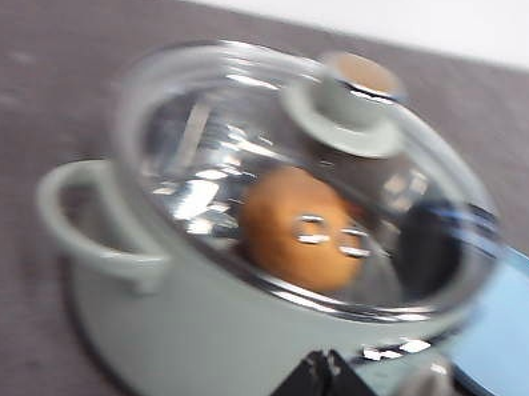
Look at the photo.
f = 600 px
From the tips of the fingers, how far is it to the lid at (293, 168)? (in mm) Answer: 291 millimetres.
